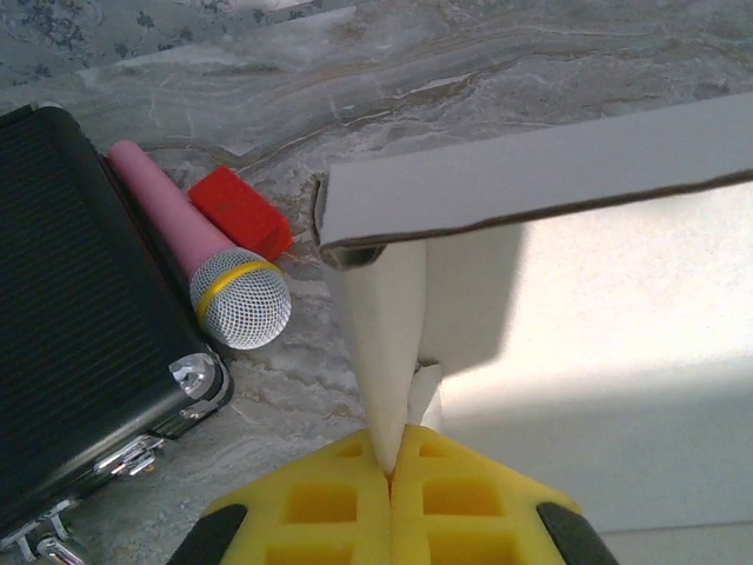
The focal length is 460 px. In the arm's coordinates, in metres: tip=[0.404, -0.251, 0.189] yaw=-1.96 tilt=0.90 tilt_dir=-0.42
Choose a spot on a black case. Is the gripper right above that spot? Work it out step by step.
Black case: at (71, 306)
Where the gripper would land: (388, 457)
Error right in the picture ≈ -0.145 m
Error up in the picture ≈ 0.076 m
Picture right, in the arm's axes = (cos(yaw), sin(yaw)) = (cos(-1.96), sin(-1.96)) = (-0.379, -0.925)
Picture up, in the arm's axes = (-sin(yaw), cos(yaw)) = (0.925, -0.379)
Move = error right * picture right + error up * picture up = -0.145 * (-0.379, -0.925) + 0.076 * (0.925, -0.379) = (0.125, 0.105) m
Goal = tip + move = (0.404, -0.251) + (0.125, 0.105) = (0.529, -0.146) m
Length of the move = sqrt(0.125^2 + 0.105^2) = 0.163 m
Lined up (within 0.02 m)? 0.163 >= 0.02, so no
